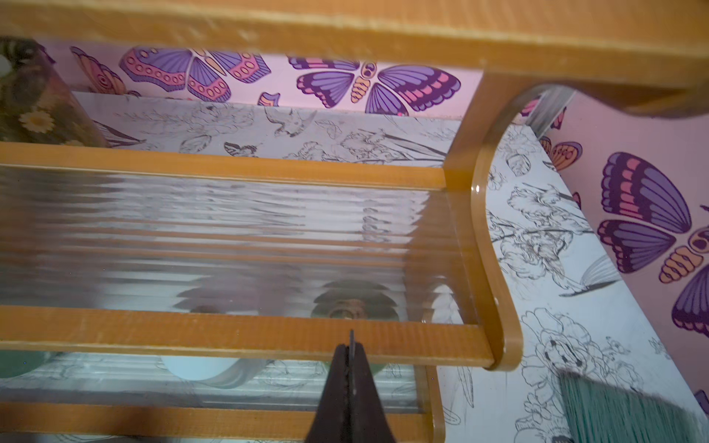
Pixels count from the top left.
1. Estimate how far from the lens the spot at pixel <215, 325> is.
143 mm
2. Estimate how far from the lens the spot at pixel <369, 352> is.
135 mm
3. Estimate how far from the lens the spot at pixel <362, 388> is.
71 mm
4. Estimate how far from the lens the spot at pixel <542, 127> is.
558 mm
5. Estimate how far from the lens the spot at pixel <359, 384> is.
72 mm
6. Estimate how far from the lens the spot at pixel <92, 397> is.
246 mm
